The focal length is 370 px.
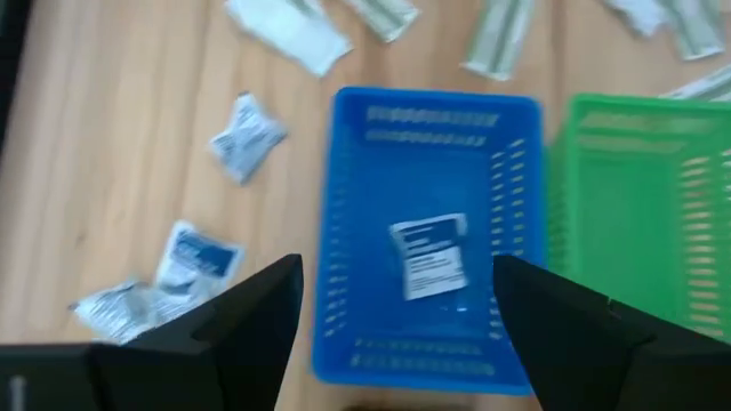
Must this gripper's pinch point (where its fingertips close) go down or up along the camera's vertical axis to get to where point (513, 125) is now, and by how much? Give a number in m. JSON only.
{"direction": "up", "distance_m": 0.067}

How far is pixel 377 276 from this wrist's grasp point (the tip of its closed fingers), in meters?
0.131

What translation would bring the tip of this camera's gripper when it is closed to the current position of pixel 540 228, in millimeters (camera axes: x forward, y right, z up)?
(78, 77, 9)

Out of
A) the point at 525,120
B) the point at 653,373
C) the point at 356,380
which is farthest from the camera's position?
the point at 525,120

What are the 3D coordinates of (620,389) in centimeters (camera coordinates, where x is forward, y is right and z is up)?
(6.1, 4.2, -3.0)

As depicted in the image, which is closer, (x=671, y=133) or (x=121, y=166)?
(x=671, y=133)

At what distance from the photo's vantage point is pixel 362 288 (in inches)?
9.35

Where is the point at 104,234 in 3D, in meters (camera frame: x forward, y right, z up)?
(0.246, -0.177, -0.017)

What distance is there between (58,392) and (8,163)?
313 millimetres

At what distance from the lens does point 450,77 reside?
0.260 meters

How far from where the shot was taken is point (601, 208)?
9.66 inches

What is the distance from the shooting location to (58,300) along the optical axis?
240mm

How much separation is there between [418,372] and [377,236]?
89mm

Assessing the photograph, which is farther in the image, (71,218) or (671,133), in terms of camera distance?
(71,218)

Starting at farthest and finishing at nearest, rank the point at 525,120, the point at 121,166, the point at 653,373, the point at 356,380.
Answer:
the point at 121,166 > the point at 525,120 > the point at 356,380 > the point at 653,373

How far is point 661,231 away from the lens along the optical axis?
24.2 cm

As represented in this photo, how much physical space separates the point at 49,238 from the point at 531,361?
29.9 centimetres

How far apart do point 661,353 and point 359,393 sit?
205 millimetres

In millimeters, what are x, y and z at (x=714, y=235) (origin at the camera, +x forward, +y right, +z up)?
(219, 207, -15)

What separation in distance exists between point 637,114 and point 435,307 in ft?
0.527

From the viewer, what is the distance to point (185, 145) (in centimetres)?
25.4

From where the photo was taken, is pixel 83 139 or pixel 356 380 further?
pixel 83 139

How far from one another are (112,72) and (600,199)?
1.155 feet

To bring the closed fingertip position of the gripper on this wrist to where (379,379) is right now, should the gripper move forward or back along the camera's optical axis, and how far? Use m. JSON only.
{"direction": "forward", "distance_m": 0.067}

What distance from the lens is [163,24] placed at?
0.268 m

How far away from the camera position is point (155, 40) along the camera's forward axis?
0.874 ft

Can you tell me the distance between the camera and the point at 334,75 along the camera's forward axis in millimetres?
261
